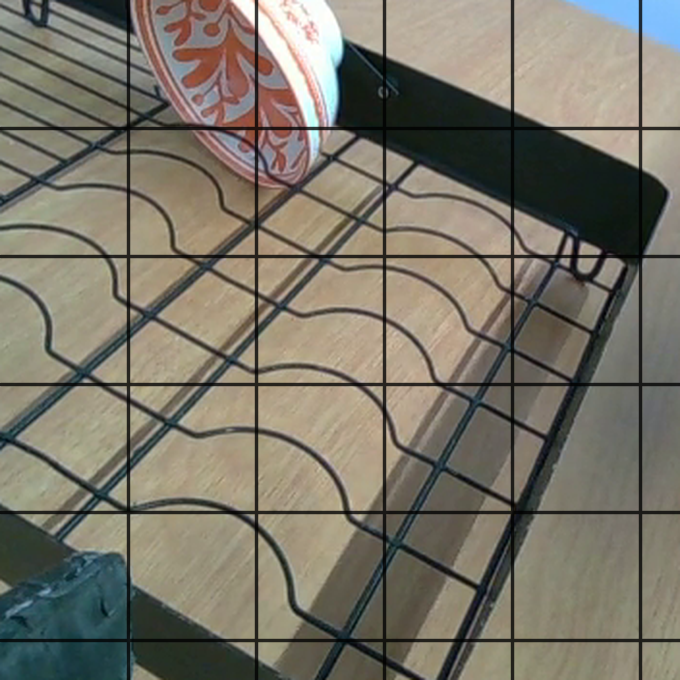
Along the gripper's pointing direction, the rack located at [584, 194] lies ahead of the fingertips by 31.7 cm.
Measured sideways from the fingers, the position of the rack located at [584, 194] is 6.4 cm to the right.
